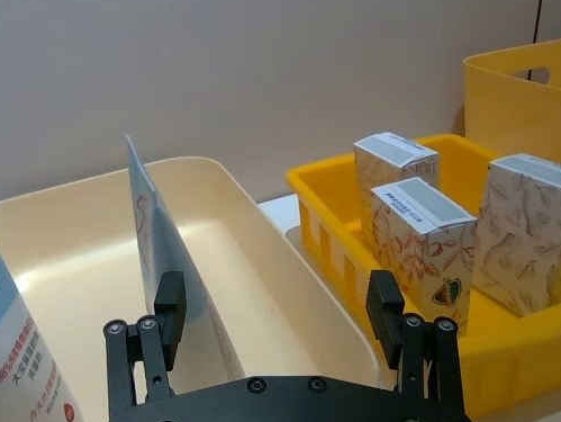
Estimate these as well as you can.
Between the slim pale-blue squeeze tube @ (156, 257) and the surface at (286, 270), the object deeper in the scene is the surface at (286, 270).
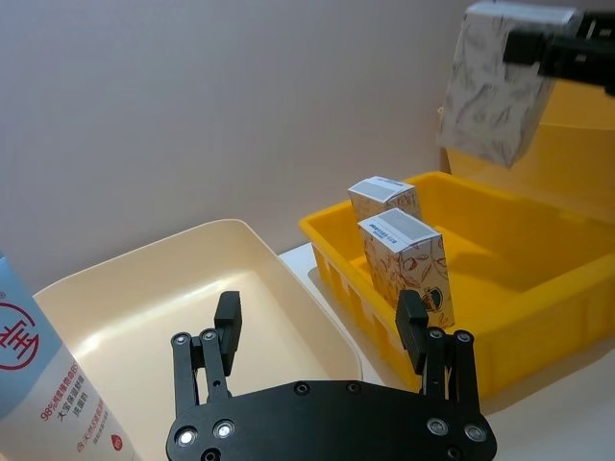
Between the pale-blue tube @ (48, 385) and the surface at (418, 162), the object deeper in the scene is the surface at (418, 162).
